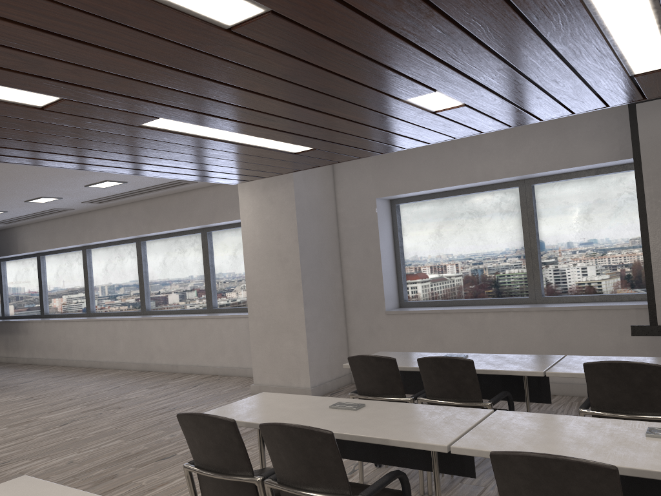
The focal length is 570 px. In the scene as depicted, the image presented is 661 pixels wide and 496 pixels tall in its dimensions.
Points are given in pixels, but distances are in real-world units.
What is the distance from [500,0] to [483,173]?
446 centimetres

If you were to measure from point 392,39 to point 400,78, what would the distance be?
1.74ft

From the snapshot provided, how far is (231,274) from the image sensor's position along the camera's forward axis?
927 centimetres

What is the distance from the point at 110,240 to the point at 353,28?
368 inches

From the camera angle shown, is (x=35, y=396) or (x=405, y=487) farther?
(x=35, y=396)

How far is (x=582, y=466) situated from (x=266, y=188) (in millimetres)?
5786

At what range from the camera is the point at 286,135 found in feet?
12.8

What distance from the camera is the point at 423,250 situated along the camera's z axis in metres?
7.32

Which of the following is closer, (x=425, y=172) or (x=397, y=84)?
(x=397, y=84)

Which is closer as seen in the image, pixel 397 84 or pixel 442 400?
pixel 397 84

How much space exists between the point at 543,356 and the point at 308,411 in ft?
6.29

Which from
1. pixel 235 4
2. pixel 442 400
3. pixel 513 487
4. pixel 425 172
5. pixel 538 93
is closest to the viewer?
pixel 513 487

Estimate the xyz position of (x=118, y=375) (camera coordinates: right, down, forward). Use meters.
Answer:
(-3.57, 2.14, 9.62)

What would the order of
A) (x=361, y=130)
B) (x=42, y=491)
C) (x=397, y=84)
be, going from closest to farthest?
(x=42, y=491) < (x=397, y=84) < (x=361, y=130)

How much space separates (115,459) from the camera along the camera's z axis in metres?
5.07

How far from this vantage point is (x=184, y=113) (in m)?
3.17

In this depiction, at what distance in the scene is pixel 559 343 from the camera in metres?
5.99

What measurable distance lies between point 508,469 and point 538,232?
510 centimetres

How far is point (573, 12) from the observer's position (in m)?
2.25

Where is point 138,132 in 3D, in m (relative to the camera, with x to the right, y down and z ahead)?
(-1.18, -0.71, 3.51)

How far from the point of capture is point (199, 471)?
2.71 meters

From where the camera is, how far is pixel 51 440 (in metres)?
5.87

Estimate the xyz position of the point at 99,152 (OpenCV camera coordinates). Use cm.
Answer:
(-160, -66, 395)
